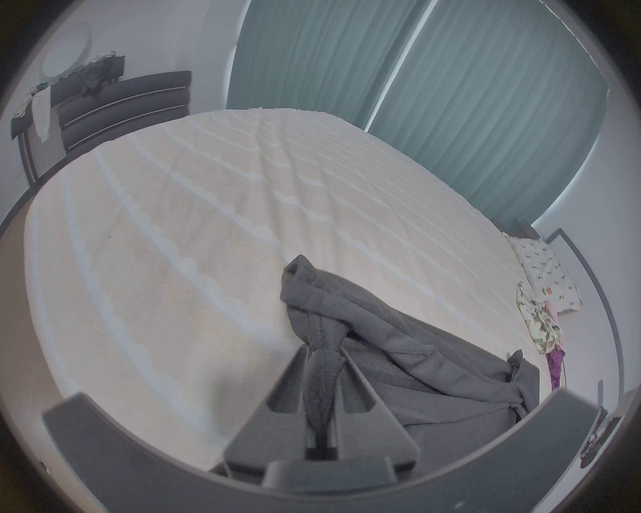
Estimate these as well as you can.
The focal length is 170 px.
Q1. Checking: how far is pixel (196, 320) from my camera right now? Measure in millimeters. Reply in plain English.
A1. Seen from the camera, pixel (196, 320) lies at a depth of 108 mm.

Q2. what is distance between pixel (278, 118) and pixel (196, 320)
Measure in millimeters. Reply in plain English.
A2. Measured point to point, pixel (278, 118) and pixel (196, 320) are 645 mm apart.

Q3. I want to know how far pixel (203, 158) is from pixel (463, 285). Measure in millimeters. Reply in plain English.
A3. The distance of pixel (203, 158) from pixel (463, 285) is about 509 mm.

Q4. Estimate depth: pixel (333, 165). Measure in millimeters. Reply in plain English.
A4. The depth of pixel (333, 165) is 358 mm.

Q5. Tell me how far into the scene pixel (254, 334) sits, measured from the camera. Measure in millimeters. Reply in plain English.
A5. The distance between the camera and pixel (254, 334) comes out to 119 mm.

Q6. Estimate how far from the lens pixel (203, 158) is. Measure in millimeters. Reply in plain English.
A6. From the viewpoint of this photo, pixel (203, 158) is 223 mm away.

